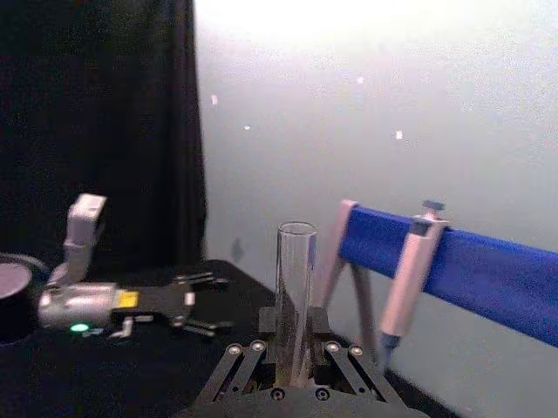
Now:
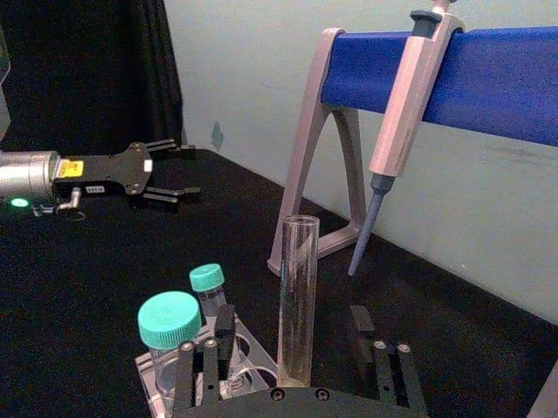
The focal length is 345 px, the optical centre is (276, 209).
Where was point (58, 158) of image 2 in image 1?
[117, 289]
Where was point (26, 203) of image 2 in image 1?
[86, 328]
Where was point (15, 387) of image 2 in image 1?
out of view
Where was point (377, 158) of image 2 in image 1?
[387, 321]
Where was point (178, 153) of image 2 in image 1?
[214, 286]
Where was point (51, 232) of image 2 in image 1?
[83, 343]
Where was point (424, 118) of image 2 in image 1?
[425, 290]
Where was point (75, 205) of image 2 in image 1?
[126, 333]
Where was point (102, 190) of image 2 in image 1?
[149, 319]
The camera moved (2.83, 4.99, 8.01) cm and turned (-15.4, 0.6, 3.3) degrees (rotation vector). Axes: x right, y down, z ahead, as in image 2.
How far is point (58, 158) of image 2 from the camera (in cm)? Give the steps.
Same point in image 1: (117, 289)
Lens distortion: small
With the camera's turn undone = (117, 289) rotated by (15.4, -0.6, -3.3) degrees = (119, 204)
Disparity in x = 119 - 58 = 61 px
Pixels from centre = 119 - 276 = -157 px
Depth = (focal length × move right - pixels from centre × move ahead) / disparity = (345 × 2.83 - (-157) × 8.01) / 61 = (976.35 - (-1257.57)) / 61 = 2233.92 / 61 = 36.6 cm
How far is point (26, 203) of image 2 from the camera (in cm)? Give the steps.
Same point in image 1: (86, 328)
Lens distortion: small
With the camera's turn undone = (86, 328) rotated by (15.4, -0.6, -3.3) degrees = (96, 241)
Disparity in x = 96 - 26 = 70 px
Pixels from centre = 96 - 276 = -180 px
Depth = (focal length × move right - pixels from centre × move ahead) / disparity = (345 × 2.83 - (-180) × 8.01) / 70 = (976.35 - (-1441.8)) / 70 = 2418.15 / 70 = 34.5 cm
